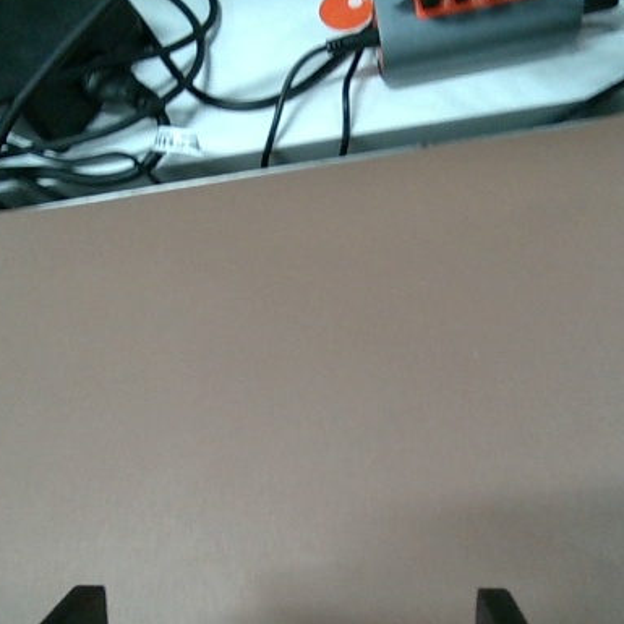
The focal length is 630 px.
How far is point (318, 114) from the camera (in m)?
0.312
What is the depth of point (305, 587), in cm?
23.7
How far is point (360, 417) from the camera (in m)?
0.254
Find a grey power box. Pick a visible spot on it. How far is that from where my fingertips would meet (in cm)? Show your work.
Where the fingertips would meet: at (291, 622), depth: about 16.4 cm
Grey power box: at (420, 49), depth: about 29.2 cm
Forward = object depth - fingertip depth = 29.2 - 16.4 = 12.8 cm
Right of the fingertips: about 5.2 cm
Down from the fingertips: about -21.9 cm
Distance = sqrt(forward^2 + right^2 + down^2) = sqrt(12.8^2 + 5.2^2 + (-21.9)^2) = 25.9 cm
